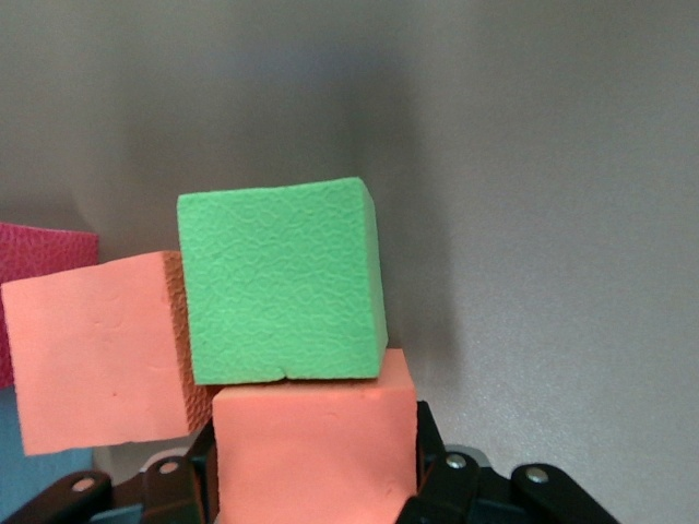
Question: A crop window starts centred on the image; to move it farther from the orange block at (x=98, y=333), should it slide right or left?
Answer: Right.

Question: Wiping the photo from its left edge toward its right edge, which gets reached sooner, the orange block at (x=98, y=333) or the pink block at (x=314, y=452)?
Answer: The orange block.

